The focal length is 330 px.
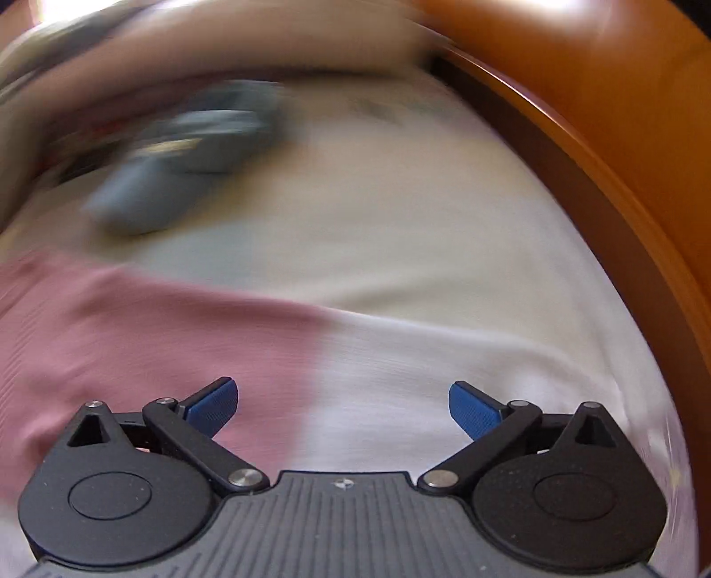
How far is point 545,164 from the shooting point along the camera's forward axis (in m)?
0.301

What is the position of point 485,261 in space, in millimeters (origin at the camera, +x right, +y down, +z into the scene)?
(113, -36, 248)

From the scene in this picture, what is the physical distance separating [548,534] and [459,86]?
59.4 cm

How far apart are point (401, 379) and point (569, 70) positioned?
37.0cm

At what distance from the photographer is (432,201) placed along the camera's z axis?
29.2cm

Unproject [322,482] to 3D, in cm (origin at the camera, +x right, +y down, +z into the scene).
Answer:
(-0.4, 3.4, 5.8)

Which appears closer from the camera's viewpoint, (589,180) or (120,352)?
(120,352)

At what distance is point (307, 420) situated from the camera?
0.176 meters

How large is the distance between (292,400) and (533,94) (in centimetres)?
43.1

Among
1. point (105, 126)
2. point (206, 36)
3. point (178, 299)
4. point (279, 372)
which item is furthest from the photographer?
point (105, 126)

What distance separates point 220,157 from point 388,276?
0.226 m

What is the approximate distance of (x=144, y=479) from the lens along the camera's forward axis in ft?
0.165

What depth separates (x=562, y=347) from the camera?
201 millimetres

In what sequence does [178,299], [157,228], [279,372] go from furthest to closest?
[157,228] > [178,299] > [279,372]

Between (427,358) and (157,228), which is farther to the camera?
(157,228)

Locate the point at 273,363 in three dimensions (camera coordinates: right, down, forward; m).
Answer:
(-0.044, 0.035, 0.198)

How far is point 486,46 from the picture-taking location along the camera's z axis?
1.177 feet

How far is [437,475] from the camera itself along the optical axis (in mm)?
58

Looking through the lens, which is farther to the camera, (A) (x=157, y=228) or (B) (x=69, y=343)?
(A) (x=157, y=228)

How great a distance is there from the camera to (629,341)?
0.657 ft

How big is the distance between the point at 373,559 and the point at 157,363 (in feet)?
0.673

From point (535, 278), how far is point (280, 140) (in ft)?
1.034

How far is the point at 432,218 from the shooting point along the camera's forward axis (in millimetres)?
278
